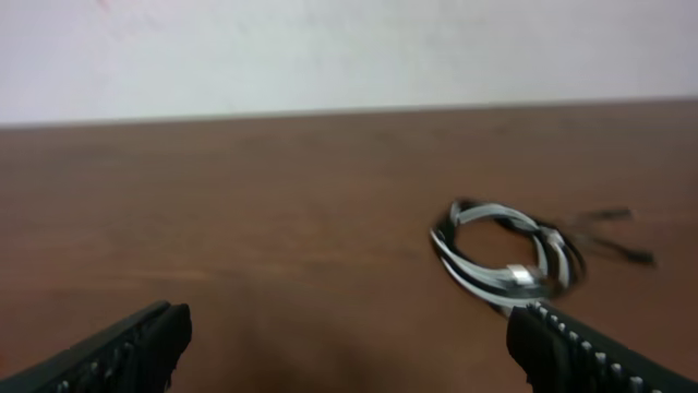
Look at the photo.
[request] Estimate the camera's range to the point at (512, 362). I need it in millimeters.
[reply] 250 millimeters
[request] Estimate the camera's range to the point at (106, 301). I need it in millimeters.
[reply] 280 millimeters
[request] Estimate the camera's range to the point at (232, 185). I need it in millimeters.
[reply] 417 millimeters
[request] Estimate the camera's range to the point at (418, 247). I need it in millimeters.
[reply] 342 millimeters
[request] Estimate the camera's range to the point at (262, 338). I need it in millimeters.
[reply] 259 millimeters
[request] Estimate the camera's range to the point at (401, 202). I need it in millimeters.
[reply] 399 millimeters
